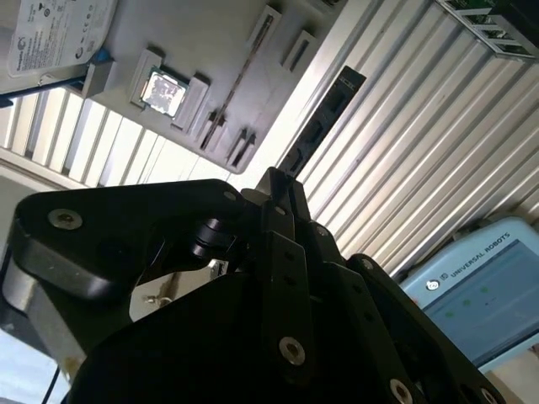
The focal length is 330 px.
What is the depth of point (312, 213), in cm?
39.9
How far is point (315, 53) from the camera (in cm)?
30.7
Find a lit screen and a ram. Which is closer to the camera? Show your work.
Lit screen: at (480, 295), depth ~ 41.8 cm
Ram: at (323, 118), depth ~ 13.8 cm
Comparison: 13.8 < 41.8
Answer: ram
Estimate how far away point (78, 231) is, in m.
0.07
